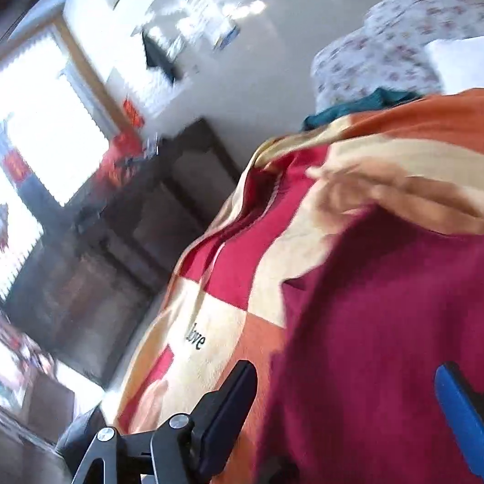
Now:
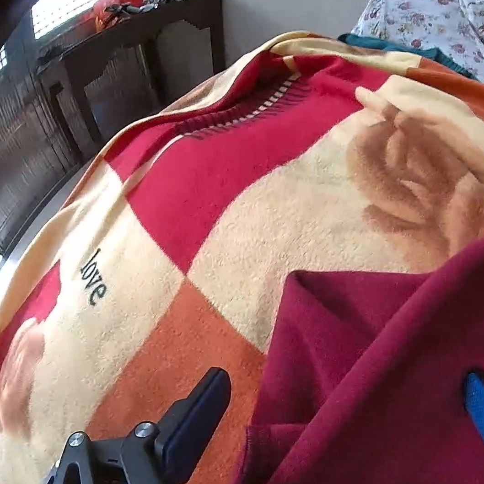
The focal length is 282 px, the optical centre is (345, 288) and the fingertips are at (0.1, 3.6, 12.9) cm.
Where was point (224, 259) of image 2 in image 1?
[263, 294]
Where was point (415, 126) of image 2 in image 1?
[343, 176]
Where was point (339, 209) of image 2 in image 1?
[309, 244]
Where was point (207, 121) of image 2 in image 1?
[236, 228]
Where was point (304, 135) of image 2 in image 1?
[288, 213]
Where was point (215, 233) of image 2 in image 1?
[254, 285]
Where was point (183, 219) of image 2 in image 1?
[237, 286]
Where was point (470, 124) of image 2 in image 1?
[386, 148]
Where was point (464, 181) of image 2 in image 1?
[373, 193]
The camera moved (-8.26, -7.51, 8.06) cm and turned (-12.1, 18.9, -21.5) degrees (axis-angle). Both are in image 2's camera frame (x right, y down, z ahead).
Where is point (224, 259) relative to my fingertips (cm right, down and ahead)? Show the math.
In image 1: (263, 294)
Lens distortion: small
Without the rotation = (263, 294) rotated by (12.1, -18.9, 21.5) degrees = (161, 173)
Parallax in y = 173 - 259 = -86 px
Pixels from centre = 173 - 288 = -115 px
Depth = (focal length * move down - pixels from centre * move ahead) / parallax = (282 * (-7.51) - (-115) * 8.06) / (-86) = (-2117.82 - (-926.9)) / (-86) = -1190.92 / (-86) = 13.8 cm
Right of the camera ~ -6.3 cm
Down from the camera ~ -1.6 cm
Offset = (right, down, depth) - fingertips = (-6.3, -1.6, 13.8) - (0.1, 3.6, 12.9) = (-6.4, -5.2, 0.9) cm
Between the fingers? no
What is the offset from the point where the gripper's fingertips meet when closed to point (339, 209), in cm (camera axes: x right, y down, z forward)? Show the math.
In image 1: (309, 244)
Lens distortion: small
Without the rotation = (309, 244) rotated by (12.1, -18.9, 21.5) degrees = (238, 142)
Parallax in x = 238 - 339 = -101 px
Pixels from centre = 238 - 345 = -107 px
Depth = (focal length * move right - pixels from centre * move ahead) / parallax = (282 * (-8.26) - (-107) * 8.06) / (-101) = (-2329.32 - (-862.42)) / (-101) = -1466.9 / (-101) = 14.5 cm
Right of the camera = (x - centre x) * depth / focal length = (339 - 345) * 14.5 / 282 = -0.3 cm
Down from the camera = (y - centre y) * depth / focal length = (209 - 288) * 14.5 / 282 = -4.1 cm
Offset = (right, down, depth) - fingertips = (-0.3, -4.1, 14.5) - (0.1, 3.6, 12.9) = (-0.4, -7.7, 1.6) cm
Between the fingers? no
